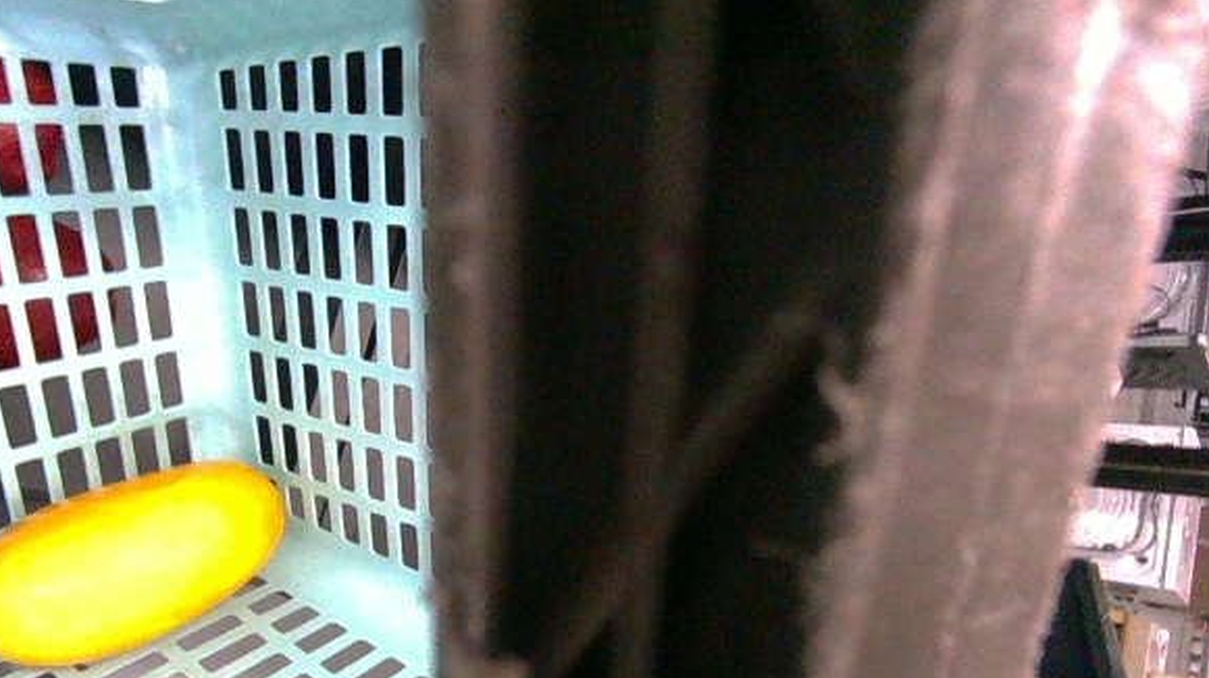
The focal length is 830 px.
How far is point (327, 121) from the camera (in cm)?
27.4
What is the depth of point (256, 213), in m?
0.29
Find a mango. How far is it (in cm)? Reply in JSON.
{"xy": [117, 564], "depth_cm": 28.0}
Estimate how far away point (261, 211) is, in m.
0.29
